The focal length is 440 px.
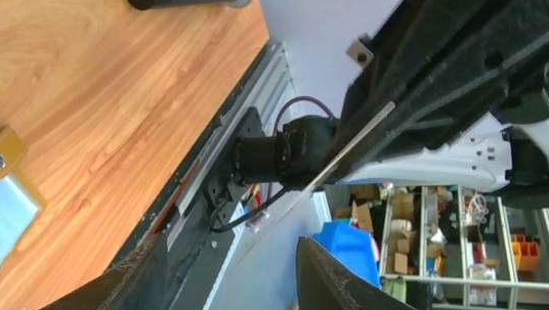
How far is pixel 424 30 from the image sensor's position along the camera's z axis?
0.657 feet

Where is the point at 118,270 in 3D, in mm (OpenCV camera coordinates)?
(-38, 28, 102)

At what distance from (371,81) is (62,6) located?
10.10 inches

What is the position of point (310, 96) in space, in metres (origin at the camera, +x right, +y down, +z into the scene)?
(0.068, -0.112, 0.888)

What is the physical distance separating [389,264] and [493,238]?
1117 mm

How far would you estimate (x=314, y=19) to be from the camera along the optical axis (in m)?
0.790

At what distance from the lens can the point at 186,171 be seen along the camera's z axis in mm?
496

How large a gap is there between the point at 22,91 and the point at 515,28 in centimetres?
29.4

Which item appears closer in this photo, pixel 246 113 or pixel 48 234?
pixel 48 234

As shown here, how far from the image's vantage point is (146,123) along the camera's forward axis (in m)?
0.431

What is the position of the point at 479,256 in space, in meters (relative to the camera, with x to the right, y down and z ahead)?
(2.059, 1.030, 4.573)

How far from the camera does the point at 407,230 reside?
468.7 centimetres

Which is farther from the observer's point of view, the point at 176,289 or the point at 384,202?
the point at 384,202

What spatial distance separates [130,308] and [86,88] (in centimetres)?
31.1

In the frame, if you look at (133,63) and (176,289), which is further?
(176,289)

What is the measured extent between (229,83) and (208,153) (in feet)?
0.393

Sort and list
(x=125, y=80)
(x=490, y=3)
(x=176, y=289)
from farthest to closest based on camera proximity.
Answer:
(x=176, y=289), (x=125, y=80), (x=490, y=3)

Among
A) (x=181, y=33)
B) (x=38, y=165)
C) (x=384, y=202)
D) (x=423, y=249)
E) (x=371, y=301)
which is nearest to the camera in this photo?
(x=371, y=301)

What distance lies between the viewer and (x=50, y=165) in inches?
12.43

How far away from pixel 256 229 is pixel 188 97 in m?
0.239

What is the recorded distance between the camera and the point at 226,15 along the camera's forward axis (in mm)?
618

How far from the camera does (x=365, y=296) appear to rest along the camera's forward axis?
0.093 m

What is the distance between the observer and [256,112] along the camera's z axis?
675mm
